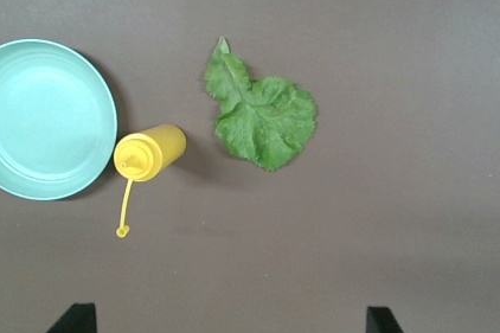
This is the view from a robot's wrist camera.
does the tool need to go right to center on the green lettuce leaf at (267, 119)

Yes.

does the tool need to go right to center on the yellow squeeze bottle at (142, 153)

No.

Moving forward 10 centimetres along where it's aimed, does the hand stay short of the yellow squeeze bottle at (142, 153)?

Yes.

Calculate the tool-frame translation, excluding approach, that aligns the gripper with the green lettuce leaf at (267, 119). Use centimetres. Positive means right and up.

[1.6, 5.1]

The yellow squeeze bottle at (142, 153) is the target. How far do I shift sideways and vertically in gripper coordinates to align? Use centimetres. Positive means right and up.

[-10.3, 2.5]

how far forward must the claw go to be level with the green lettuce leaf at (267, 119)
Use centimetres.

40.9

